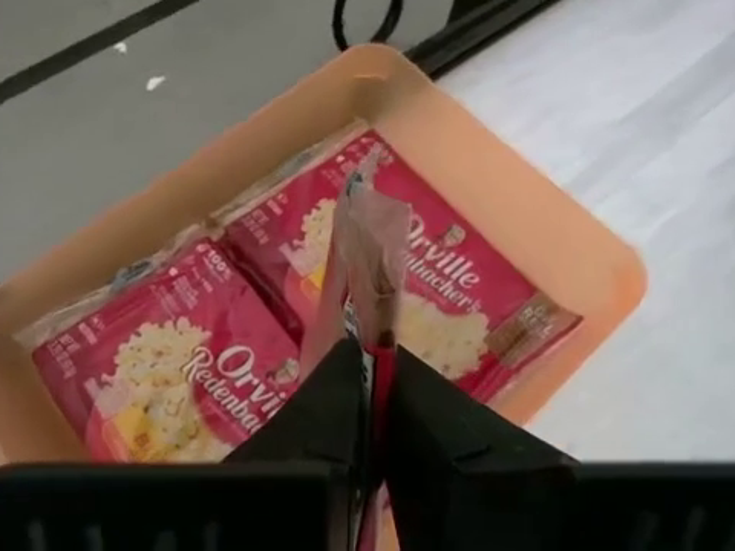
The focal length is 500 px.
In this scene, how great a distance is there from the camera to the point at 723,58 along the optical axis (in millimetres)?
380

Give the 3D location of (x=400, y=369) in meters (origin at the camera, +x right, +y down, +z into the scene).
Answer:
(0.006, 0.017, 0.088)

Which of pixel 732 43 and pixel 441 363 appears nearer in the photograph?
pixel 441 363

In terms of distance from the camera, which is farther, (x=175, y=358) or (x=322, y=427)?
(x=175, y=358)

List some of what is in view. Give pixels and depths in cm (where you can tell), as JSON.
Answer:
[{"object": "basket", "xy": [597, 262], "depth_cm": 23.9}, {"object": "popcorn bag", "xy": [366, 262]}]

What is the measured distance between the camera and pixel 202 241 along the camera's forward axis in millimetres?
250

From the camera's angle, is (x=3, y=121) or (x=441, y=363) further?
(x=3, y=121)

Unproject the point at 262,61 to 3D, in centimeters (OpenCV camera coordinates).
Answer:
(-28.1, -56.9, 130.3)

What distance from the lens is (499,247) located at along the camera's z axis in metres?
0.256

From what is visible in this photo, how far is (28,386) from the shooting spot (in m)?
0.212

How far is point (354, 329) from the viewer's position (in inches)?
4.13

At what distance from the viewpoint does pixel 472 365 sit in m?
0.235

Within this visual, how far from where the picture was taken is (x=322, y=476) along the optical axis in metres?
0.034

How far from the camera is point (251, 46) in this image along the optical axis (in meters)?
1.316

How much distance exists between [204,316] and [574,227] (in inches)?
7.16

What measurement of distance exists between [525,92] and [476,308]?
186 mm

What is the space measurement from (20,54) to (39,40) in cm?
6.6

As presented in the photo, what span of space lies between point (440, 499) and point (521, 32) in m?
0.384
